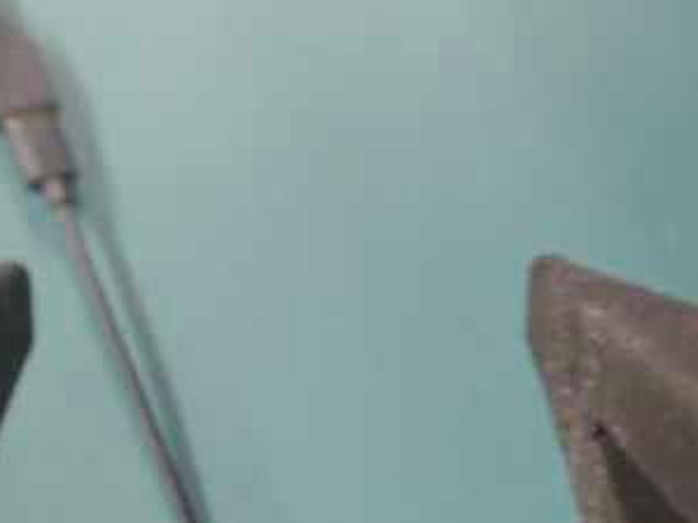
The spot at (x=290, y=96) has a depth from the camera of 400 millimetres.
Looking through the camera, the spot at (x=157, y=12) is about 408 millimetres away.
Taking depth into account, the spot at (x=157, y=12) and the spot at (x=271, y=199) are 64 millimetres apart.
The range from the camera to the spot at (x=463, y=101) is 402 millimetres.
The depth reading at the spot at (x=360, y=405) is 361 millimetres.
